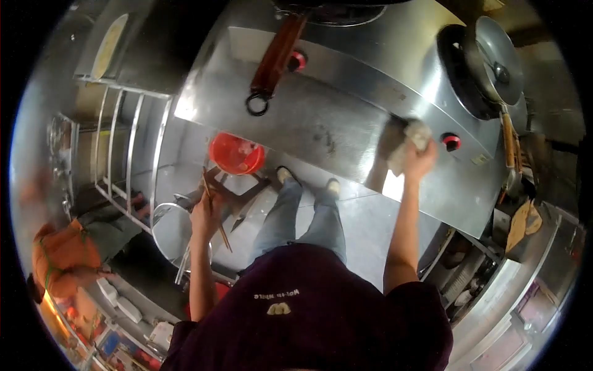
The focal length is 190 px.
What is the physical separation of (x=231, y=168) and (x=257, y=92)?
88.9cm

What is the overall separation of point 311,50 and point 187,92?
383 millimetres

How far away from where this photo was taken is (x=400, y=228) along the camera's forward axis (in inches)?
15.35

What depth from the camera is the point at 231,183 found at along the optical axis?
4.244ft

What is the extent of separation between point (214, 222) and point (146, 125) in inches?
67.96

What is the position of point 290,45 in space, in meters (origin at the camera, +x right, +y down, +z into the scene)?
(-0.014, -0.176, 0.194)

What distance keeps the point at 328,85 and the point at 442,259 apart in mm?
1677

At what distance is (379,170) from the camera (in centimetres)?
50.6

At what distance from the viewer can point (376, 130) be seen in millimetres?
463

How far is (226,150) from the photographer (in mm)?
1021

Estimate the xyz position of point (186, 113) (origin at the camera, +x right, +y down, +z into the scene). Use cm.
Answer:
(-34.9, -21.3, 47.4)

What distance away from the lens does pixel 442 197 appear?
510mm

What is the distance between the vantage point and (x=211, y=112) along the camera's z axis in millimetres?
480

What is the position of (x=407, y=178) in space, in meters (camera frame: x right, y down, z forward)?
(0.251, -0.013, 0.399)

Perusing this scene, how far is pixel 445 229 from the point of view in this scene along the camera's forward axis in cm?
141.9

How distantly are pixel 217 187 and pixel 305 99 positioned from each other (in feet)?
2.088

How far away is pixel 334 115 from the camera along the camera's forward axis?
472mm
